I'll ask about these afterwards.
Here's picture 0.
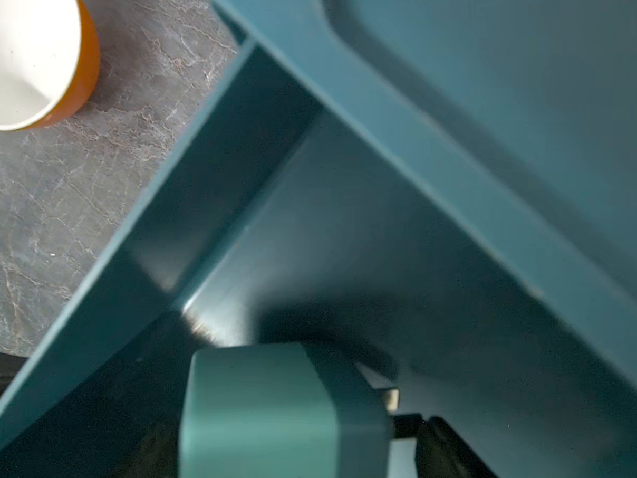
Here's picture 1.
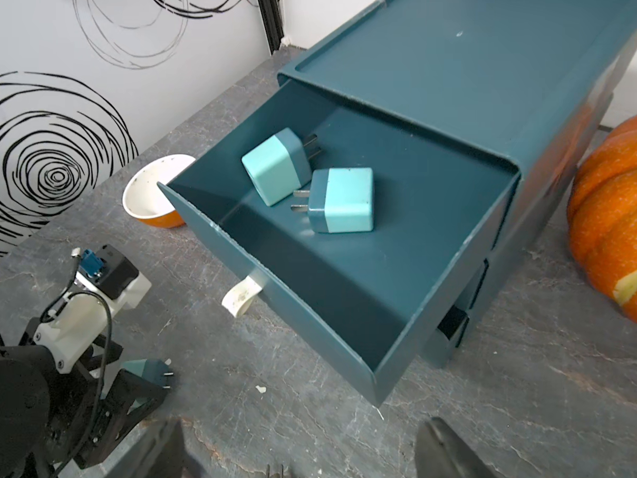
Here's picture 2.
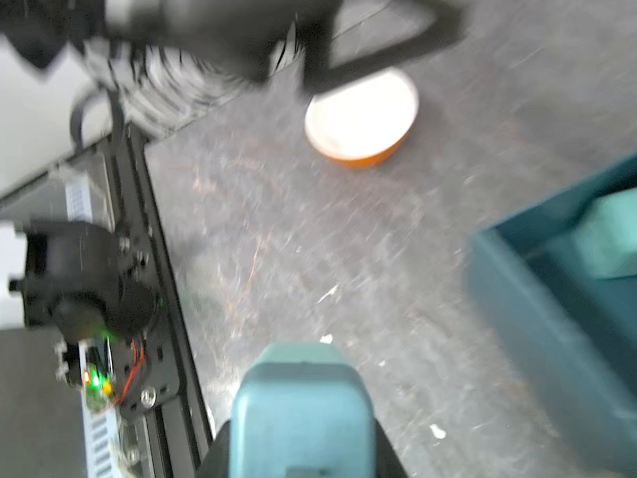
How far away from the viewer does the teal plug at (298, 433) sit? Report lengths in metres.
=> around 0.061 m
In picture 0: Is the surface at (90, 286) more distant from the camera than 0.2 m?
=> nope
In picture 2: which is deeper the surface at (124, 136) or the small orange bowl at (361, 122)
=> the surface at (124, 136)
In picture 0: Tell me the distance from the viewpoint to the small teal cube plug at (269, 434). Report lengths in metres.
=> around 0.070 m
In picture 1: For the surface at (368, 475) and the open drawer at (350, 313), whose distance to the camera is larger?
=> the surface at (368, 475)
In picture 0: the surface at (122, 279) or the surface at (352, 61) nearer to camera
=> the surface at (352, 61)
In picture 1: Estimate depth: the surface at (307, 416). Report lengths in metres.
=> around 0.338 m
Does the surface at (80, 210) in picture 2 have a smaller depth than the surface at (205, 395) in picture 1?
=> nope
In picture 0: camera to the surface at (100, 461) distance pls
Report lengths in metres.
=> around 0.109 m
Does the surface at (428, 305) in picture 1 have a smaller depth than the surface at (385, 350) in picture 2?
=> yep
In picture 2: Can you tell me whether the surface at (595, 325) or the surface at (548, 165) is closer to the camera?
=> the surface at (595, 325)
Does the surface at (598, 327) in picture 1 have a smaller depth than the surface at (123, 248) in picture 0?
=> nope
